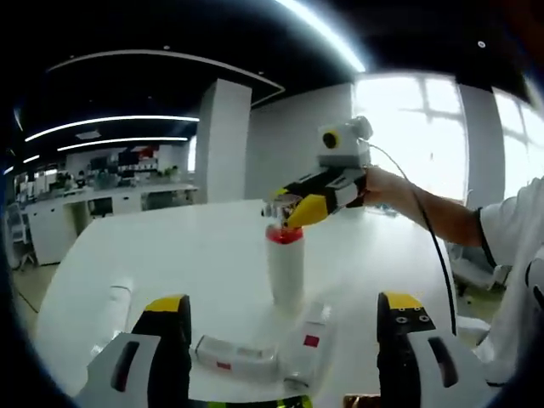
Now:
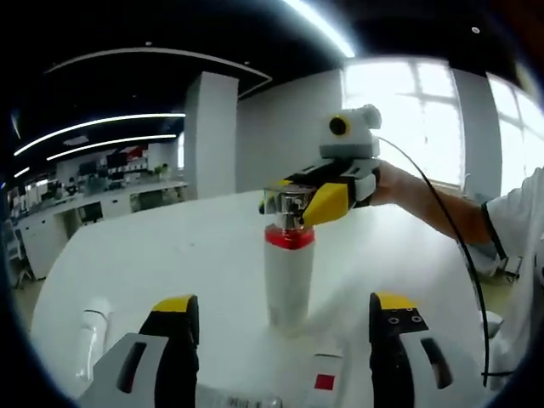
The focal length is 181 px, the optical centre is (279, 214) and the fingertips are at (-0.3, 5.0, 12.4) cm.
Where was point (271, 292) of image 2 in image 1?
[272, 280]
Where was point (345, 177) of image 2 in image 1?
[328, 187]
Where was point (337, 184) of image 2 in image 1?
[317, 195]
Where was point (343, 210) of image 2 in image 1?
[323, 215]
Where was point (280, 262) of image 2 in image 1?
[277, 255]
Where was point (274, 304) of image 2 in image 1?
[275, 289]
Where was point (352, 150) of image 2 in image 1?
[343, 160]
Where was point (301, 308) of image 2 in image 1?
[295, 294]
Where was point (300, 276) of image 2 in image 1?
[293, 267]
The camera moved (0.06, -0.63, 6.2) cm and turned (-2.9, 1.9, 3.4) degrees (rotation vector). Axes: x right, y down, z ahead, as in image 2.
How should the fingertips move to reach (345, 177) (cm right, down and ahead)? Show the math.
Match in image 1: (328, 187)
Lens distortion: too large to triangulate
Estimated depth ≈ 15.7 cm
Right of the camera ≈ 6.1 cm
Down from the camera ≈ -3.5 cm
Offset = (right, down, depth) - fingertips = (6.1, -3.5, 15.7) - (-0.3, 5.0, 12.4) = (6.4, -8.5, 3.3) cm
If I closed now, would that point be between the fingertips? no
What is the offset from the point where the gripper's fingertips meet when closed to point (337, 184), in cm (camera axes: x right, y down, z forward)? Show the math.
Match in image 1: (317, 195)
Lens distortion: too large to triangulate
Estimated depth ≈ 14.3 cm
Right of the camera ≈ 4.7 cm
Down from the camera ≈ -2.5 cm
Offset = (right, down, depth) - fingertips = (4.7, -2.5, 14.3) - (-0.3, 5.0, 12.4) = (5.0, -7.5, 1.9) cm
If I closed now, would that point be between the fingertips? no
